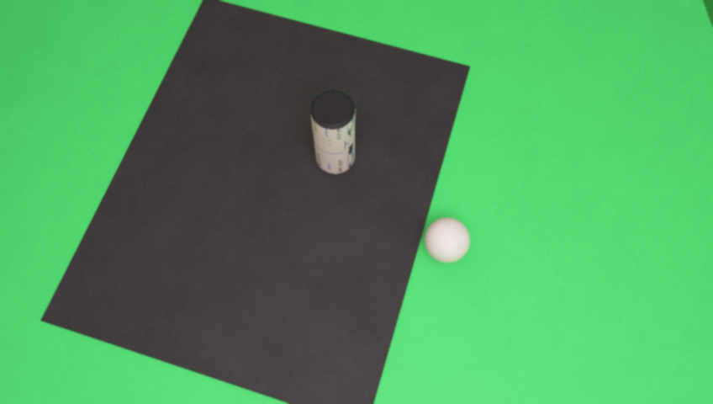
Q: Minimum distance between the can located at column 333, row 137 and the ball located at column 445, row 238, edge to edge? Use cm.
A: 13.8
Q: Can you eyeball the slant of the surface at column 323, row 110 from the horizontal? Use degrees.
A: 0
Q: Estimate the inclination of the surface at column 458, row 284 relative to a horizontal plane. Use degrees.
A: 0
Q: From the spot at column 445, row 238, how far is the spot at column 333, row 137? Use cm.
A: 18.3
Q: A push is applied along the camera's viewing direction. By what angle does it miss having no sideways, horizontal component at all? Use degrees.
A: 22
